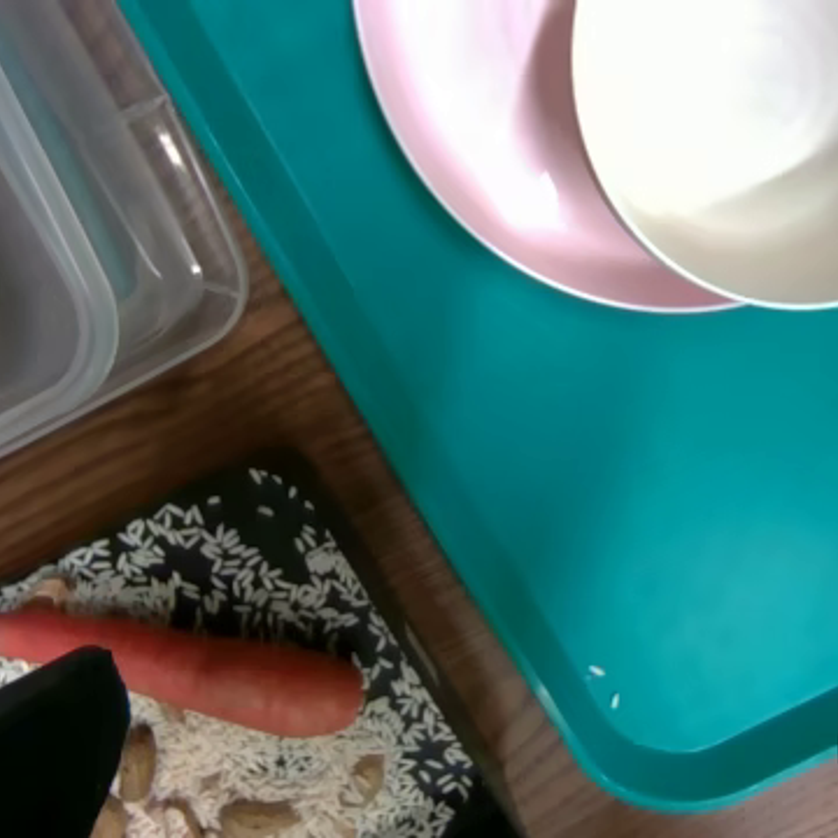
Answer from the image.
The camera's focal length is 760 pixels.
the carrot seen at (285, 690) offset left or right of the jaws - 65 mm to the left
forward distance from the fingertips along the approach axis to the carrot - 111 mm
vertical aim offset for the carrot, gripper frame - 114 mm down
